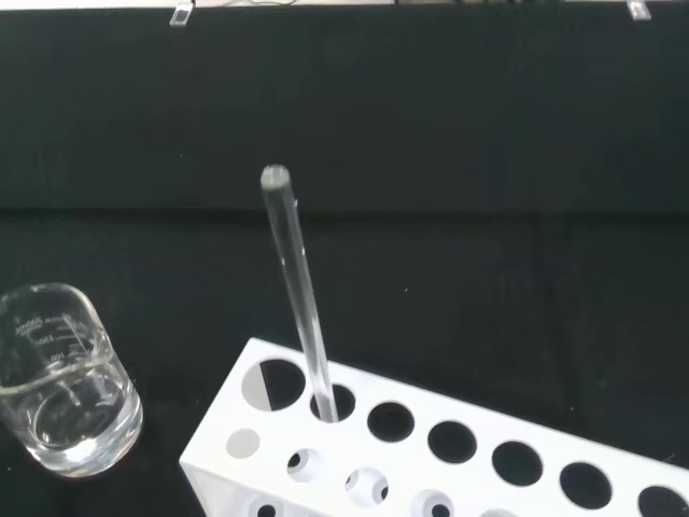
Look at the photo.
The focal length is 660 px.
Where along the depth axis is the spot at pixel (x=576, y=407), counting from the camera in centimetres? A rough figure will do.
40
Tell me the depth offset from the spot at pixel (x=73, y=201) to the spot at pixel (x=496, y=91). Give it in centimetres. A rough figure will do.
8
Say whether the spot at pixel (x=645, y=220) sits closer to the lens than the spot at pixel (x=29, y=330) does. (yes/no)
No
